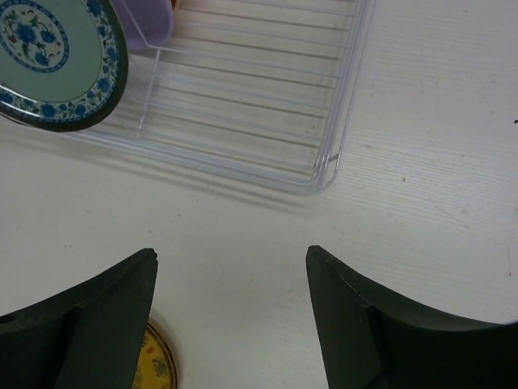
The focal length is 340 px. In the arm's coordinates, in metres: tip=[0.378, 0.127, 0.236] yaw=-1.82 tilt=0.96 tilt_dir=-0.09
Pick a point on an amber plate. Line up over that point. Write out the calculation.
Amber plate: at (156, 379)
Going straight down, the gripper lands at: (286, 242)
Error right in the image ≈ -0.147 m
Error up in the image ≈ -0.149 m
Image right, in the arm's axes = (cos(yaw), sin(yaw)) = (cos(-1.82), sin(-1.82)) = (-0.247, -0.969)
Image up, in the arm's axes = (-sin(yaw), cos(yaw)) = (0.969, -0.247)
Move = error right · image right + error up · image up = -0.147 · (-0.247, -0.969) + (-0.149) · (0.969, -0.247) = (-0.108, 0.179) m
Goal = tip + move = (0.378, 0.127) + (-0.108, 0.179) = (0.270, 0.306) m
Distance to move = √((-0.108)² + 0.179²) = 0.209 m
Lined up already (within 0.02 m)? 0.209 ≥ 0.02, so no
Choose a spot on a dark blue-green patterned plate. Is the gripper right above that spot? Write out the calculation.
Dark blue-green patterned plate: at (46, 61)
Going straight down, the gripper lands at: (286, 242)
Error right in the image ≈ -0.176 m
Error up in the image ≈ 0.151 m
Image right, in the arm's axes = (cos(yaw), sin(yaw)) = (cos(-1.82), sin(-1.82)) = (-0.247, -0.969)
Image up, in the arm's axes = (-sin(yaw), cos(yaw)) = (0.969, -0.247)
Move = error right · image right + error up · image up = -0.176 · (-0.247, -0.969) + 0.151 · (0.969, -0.247) = (0.190, 0.133) m
Goal = tip + move = (0.378, 0.127) + (0.190, 0.133) = (0.568, 0.260) m
Distance to move = √(0.190² + 0.133²) = 0.232 m
Lined up (within 0.02 m)? 0.232 ≥ 0.02, so no
